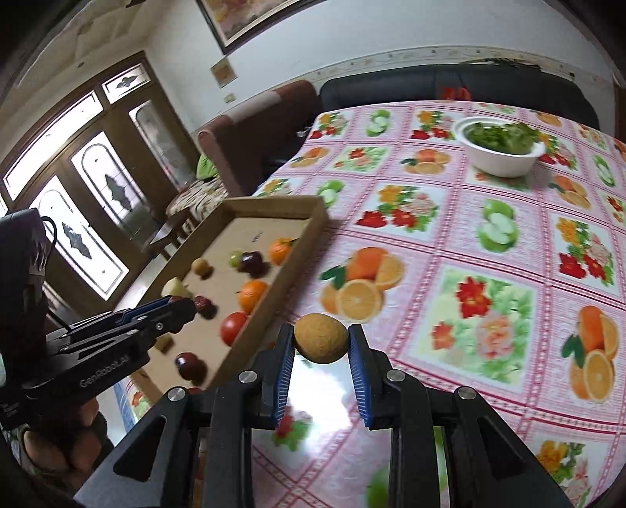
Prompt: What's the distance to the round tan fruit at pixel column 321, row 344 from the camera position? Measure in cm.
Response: about 10.6 cm

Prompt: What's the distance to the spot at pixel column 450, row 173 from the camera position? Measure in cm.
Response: about 29.3 cm

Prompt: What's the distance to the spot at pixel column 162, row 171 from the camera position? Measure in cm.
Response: about 242.1 cm

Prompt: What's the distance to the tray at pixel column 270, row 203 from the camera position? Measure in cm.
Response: about 33.9 cm

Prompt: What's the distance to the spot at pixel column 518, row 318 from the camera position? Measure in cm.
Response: about 14.6 cm

